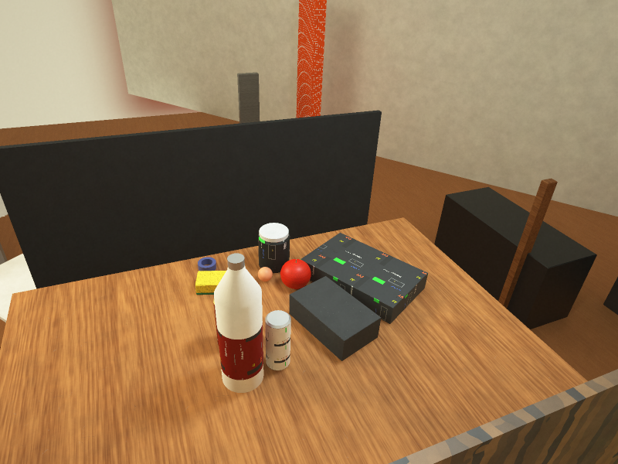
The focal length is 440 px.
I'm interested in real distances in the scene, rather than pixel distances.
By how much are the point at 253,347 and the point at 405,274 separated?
0.501 metres

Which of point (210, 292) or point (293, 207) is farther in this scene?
point (293, 207)

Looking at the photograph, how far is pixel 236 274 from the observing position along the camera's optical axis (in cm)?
77.9

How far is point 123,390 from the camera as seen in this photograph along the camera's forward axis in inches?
35.57

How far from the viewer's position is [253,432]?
83.7 cm

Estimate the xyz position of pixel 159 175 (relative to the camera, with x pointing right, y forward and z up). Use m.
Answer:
(-0.467, 1.380, 0.175)

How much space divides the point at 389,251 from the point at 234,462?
2.532 feet

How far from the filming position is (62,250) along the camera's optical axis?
4.543ft

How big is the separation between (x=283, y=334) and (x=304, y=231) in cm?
84.5

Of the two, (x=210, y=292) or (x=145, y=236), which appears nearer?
(x=210, y=292)

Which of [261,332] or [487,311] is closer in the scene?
[261,332]

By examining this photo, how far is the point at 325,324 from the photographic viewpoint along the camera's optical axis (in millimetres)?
994

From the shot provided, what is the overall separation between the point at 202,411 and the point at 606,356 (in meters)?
2.262

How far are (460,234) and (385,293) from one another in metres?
1.781

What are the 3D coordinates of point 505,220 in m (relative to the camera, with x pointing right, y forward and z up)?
(1.126, 2.530, 0.064)

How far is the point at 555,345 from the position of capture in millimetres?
2331

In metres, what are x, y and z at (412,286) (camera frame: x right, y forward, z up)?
(0.267, 1.136, -0.140)

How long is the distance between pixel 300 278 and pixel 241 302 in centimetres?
37.9

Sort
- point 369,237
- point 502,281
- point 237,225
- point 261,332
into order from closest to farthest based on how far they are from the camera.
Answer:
point 261,332, point 369,237, point 237,225, point 502,281

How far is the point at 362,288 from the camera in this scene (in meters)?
1.121

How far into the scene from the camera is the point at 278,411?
2.882 ft

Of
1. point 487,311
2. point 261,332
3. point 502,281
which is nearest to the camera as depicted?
point 261,332

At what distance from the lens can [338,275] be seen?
116.2 cm
